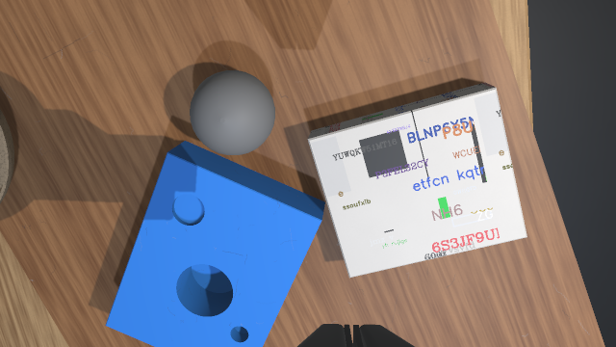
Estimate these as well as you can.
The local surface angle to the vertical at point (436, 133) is 90 degrees.
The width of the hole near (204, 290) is 32mm.
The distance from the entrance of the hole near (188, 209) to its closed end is 3mm.
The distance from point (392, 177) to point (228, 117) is 87mm.
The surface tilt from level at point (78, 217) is 0 degrees.
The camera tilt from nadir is 16 degrees.
